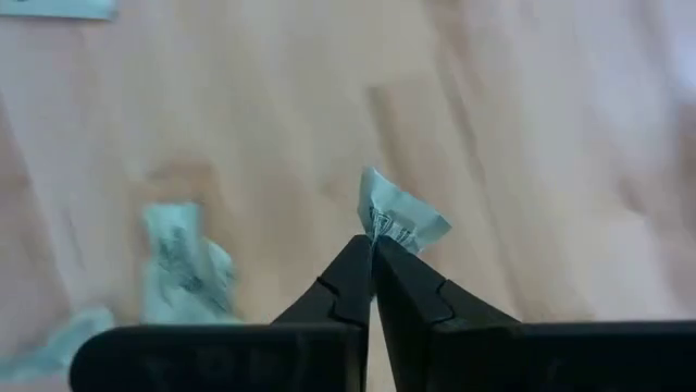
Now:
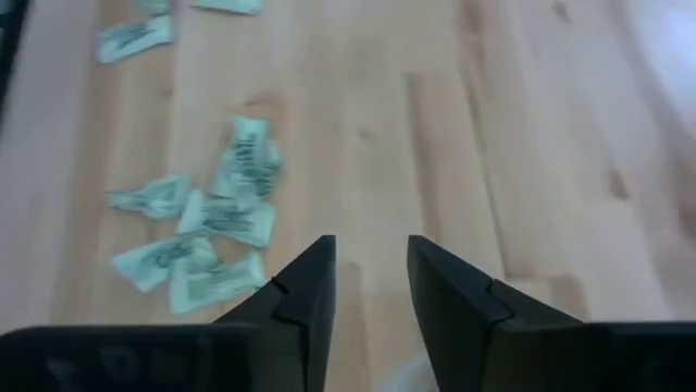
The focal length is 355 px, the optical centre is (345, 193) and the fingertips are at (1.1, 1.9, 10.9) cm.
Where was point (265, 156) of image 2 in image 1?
[209, 263]
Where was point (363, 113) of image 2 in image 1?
[322, 154]
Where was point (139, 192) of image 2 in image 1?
[43, 348]
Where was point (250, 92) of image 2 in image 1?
[153, 159]
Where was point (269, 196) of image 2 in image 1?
[229, 307]
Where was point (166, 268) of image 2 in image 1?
out of view
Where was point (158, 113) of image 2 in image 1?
[20, 216]
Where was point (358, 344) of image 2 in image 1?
out of view
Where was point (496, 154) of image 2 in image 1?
[495, 179]
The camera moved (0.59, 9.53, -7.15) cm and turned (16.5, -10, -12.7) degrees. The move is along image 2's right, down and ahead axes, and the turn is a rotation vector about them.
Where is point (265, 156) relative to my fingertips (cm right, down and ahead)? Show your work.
Same point in image 1: (209, 263)
Lens distortion: small
With the camera's turn undone = (209, 263) rotated by (-16.5, 10, 12.7) degrees = (244, 343)
Disparity in y = 343 - 156 = 187 px
Pixels from centre = 343 - 193 = 150 px
Depth = (focal length * move down - pixels from centre * move ahead) / disparity = (355 * 9.53 - 150 * (-7.15)) / 187 = (3383.15 - (-1072.5)) / 187 = 4455.65 / 187 = 23.8 cm
Right of the camera = (x - centre x) * depth / focal length = (265 - 345) * 23.8 / 355 = -5.4 cm
Down from the camera = (y - centre y) * depth / focal length = (156 - 193) * 23.8 / 355 = -2.5 cm
Offset = (right, down, depth) - fingertips = (-5.4, -2.5, 23.8) - (1.1, 1.9, 10.9) = (-6.5, -4.4, 12.9) cm
Between the fingers? no
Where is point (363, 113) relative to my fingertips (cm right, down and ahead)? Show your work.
Same point in image 1: (322, 154)
Lens distortion: small
With the camera's turn undone = (322, 154) rotated by (-16.5, 10, 12.7) degrees = (382, 259)
Disparity in y = 259 - 113 = 146 px
Pixels from centre = 259 - 193 = 66 px
Depth = (focal length * move down - pixels from centre * move ahead) / disparity = (355 * 9.53 - 66 * (-7.15)) / 146 = (3383.15 - (-471.9)) / 146 = 3855.05 / 146 = 26.4 cm
Right of the camera = (x - centre x) * depth / focal length = (363 - 345) * 26.4 / 355 = 1.3 cm
Down from the camera = (y - centre y) * depth / focal length = (113 - 193) * 26.4 / 355 = -5.9 cm
Offset = (right, down, depth) - fingertips = (1.3, -5.9, 26.4) - (1.1, 1.9, 10.9) = (0.2, -7.8, 15.5) cm
Between the fingers? no
